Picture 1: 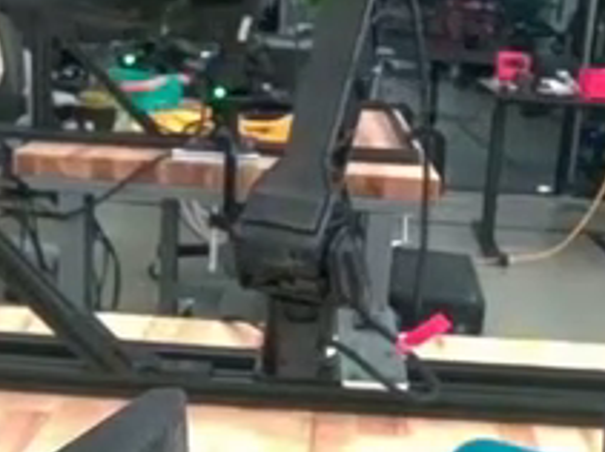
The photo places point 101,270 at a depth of 1.83 metres.
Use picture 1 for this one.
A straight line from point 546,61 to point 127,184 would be 2.74 metres long.
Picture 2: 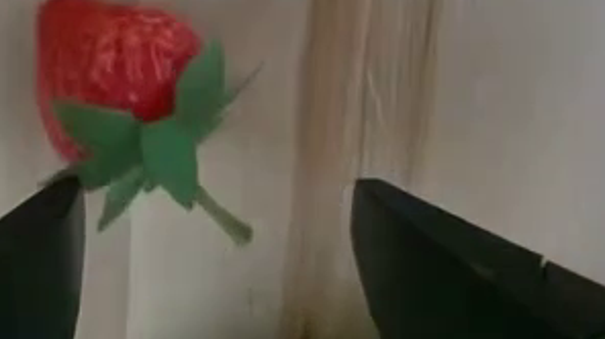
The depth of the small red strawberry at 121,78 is 0.11 metres.
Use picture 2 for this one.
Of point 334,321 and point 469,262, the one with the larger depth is point 334,321.
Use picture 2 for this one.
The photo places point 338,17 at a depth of 0.13 metres.
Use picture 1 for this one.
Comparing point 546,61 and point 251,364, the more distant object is point 546,61.
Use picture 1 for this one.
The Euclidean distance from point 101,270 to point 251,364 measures 1.15 metres.
